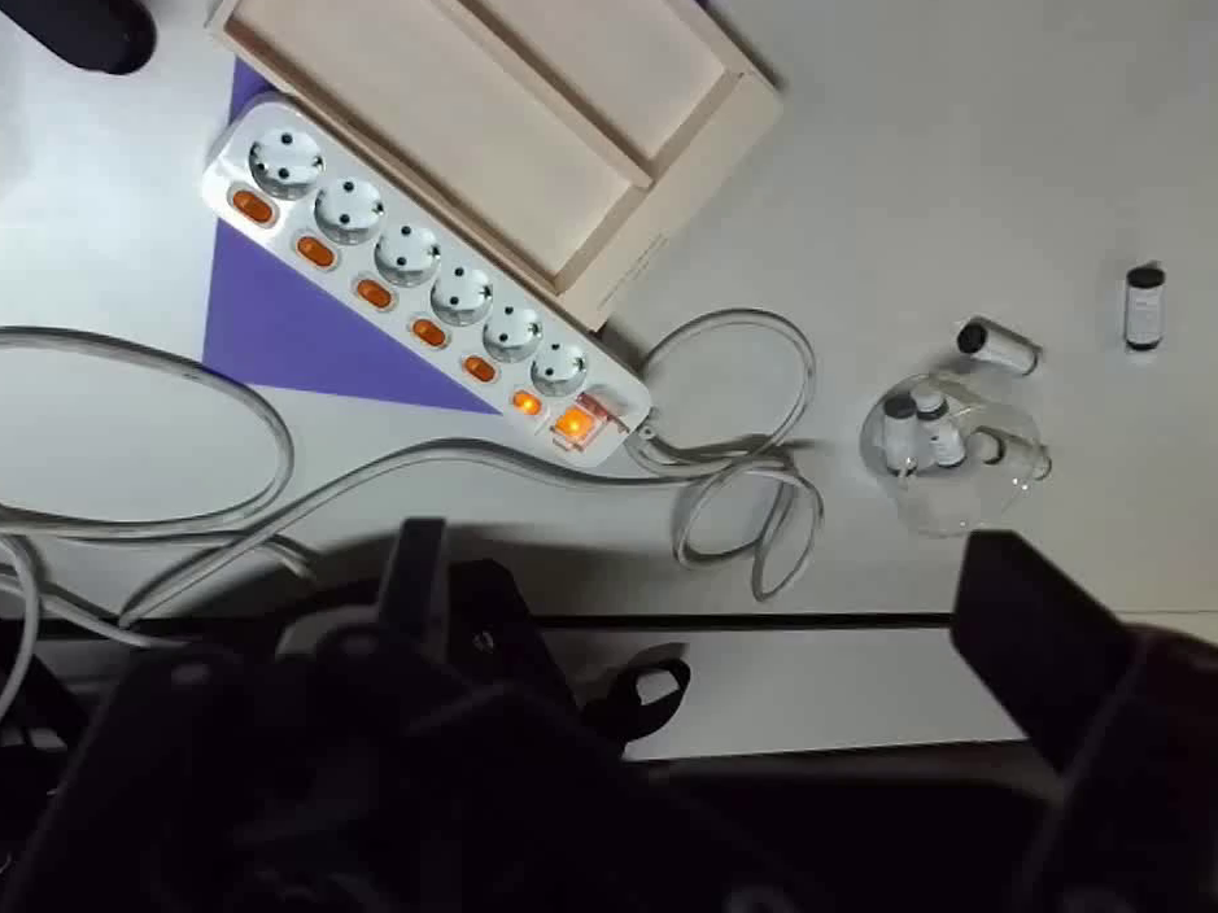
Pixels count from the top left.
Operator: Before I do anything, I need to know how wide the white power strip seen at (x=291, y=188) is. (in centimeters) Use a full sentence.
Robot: The real width of the white power strip seen at (x=291, y=188) is roughly 7.4 cm.
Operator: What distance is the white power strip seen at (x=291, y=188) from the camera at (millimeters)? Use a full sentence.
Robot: The camera is separated from the white power strip seen at (x=291, y=188) by 534 mm.
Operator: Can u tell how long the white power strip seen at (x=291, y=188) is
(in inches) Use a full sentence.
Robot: From one end to the other, the white power strip seen at (x=291, y=188) is roughly 12.4 in.
